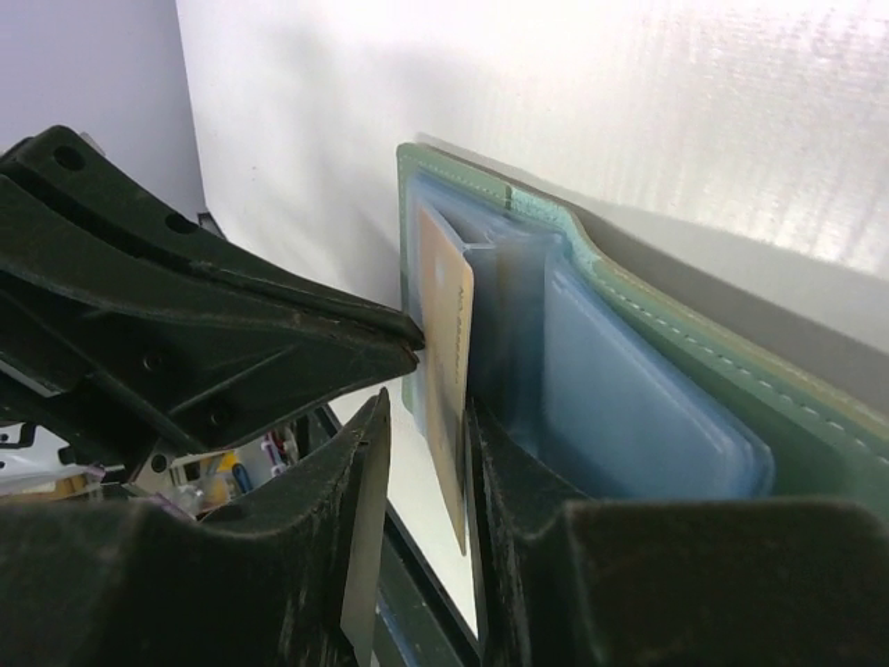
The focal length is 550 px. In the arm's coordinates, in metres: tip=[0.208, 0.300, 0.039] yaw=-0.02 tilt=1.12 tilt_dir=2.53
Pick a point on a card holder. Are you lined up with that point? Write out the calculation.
Card holder: at (581, 392)
Going straight down, the gripper lands at: (446, 403)
Gap right in the picture ≈ 0.047 m
Gap up in the picture ≈ 0.021 m
Picture right, in the arm's axes = (cos(yaw), sin(yaw)) = (cos(-0.02), sin(-0.02)) = (1.000, -0.020)
Picture up, in the arm's axes = (-sin(yaw), cos(yaw)) = (0.020, 1.000)
Move = gap right × picture right + gap up × picture up = 0.047 × (1.000, -0.020) + 0.021 × (0.020, 1.000) = (0.047, 0.020) m
New position = tip + move = (0.208, 0.300) + (0.047, 0.020) = (0.255, 0.320) m
Distance to move = √(0.047² + 0.020²) = 0.051 m
Lined up (within 0.02 m)? 0.051 ≥ 0.02, so no
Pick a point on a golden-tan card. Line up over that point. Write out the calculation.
Golden-tan card: at (446, 274)
Going straight down, the gripper lands at: (446, 403)
Gap right in the picture ≈ 0.003 m
Gap up in the picture ≈ 0.038 m
Picture right, in the arm's axes = (cos(yaw), sin(yaw)) = (cos(-0.02), sin(-0.02)) = (1.000, -0.020)
Picture up, in the arm's axes = (-sin(yaw), cos(yaw)) = (0.020, 1.000)
Move = gap right × picture right + gap up × picture up = 0.003 × (1.000, -0.020) + 0.038 × (0.020, 1.000) = (0.004, 0.038) m
New position = tip + move = (0.208, 0.300) + (0.004, 0.038) = (0.212, 0.338) m
Distance to move = √(0.004² + 0.038²) = 0.038 m
Lined up to begin with (within 0.02 m)? 0.038 ≥ 0.02, so no
